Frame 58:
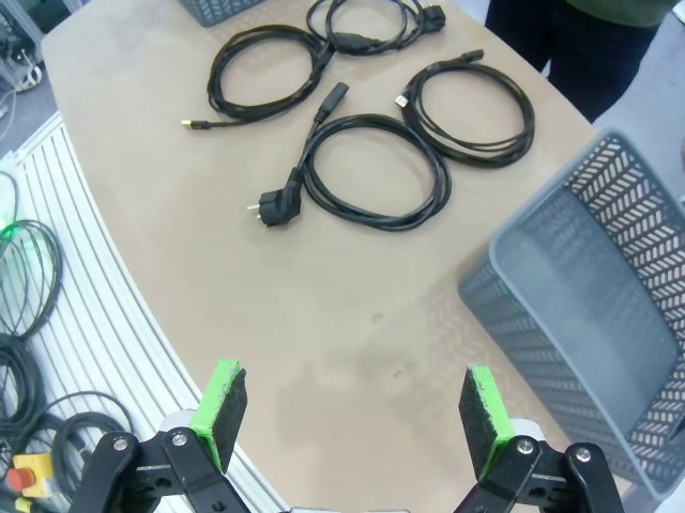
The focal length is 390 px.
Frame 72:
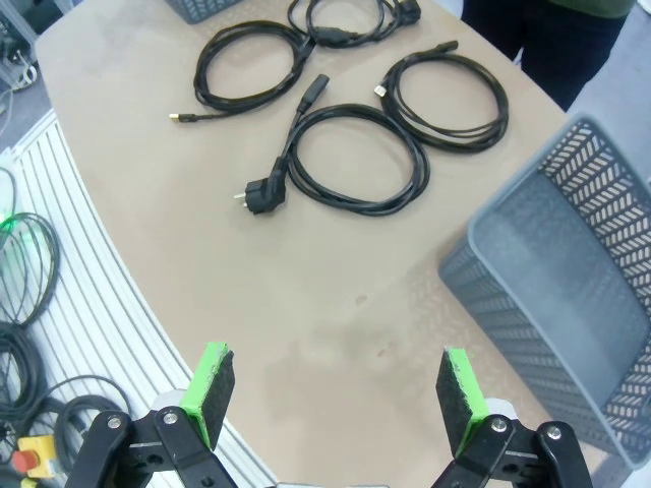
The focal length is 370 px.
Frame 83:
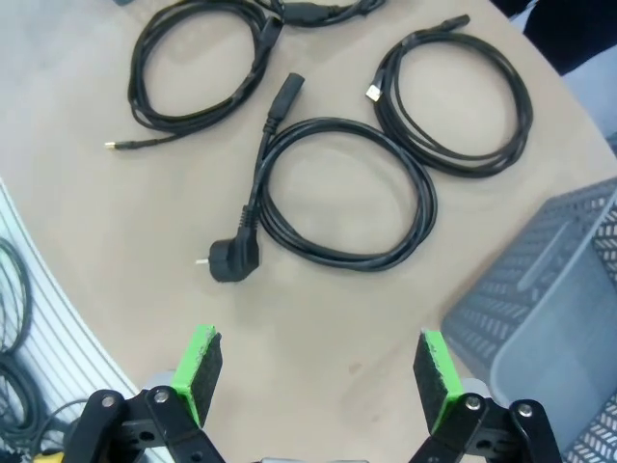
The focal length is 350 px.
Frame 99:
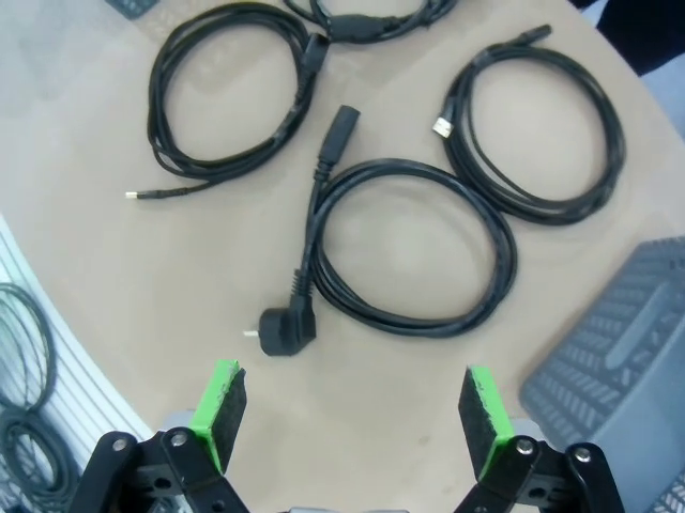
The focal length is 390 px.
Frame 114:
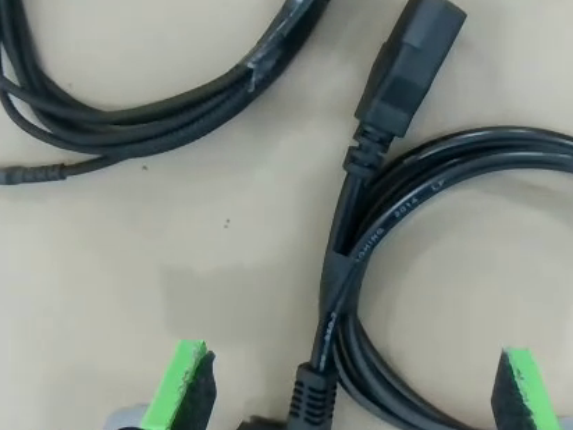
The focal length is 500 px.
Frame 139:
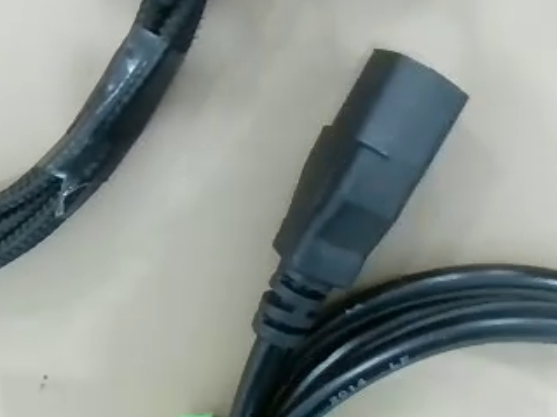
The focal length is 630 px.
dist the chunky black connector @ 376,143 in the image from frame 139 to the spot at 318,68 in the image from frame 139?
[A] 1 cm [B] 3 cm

[B]

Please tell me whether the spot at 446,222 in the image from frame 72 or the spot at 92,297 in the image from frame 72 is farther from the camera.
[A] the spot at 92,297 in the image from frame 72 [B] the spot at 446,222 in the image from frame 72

[A]

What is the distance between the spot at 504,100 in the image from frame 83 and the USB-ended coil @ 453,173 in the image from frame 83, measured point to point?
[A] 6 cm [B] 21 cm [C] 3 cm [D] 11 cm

[D]

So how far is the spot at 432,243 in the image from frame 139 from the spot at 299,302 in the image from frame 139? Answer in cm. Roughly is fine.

4 cm

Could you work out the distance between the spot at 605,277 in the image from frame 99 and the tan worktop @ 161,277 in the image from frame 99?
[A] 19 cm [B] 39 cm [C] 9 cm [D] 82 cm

[B]

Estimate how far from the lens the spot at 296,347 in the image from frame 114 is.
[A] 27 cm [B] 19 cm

[B]

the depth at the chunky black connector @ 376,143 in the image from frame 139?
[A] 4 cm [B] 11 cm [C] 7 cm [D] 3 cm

[B]

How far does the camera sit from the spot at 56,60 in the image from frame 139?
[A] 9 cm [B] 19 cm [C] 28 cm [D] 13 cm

[D]

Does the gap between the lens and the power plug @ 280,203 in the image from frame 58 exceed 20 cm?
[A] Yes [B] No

[A]

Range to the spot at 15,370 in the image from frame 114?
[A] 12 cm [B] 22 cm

[B]

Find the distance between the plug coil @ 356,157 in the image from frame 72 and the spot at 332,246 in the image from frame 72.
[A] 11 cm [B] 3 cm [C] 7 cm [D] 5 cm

[A]

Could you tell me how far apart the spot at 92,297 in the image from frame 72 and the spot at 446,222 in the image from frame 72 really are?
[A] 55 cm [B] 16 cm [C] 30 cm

[A]

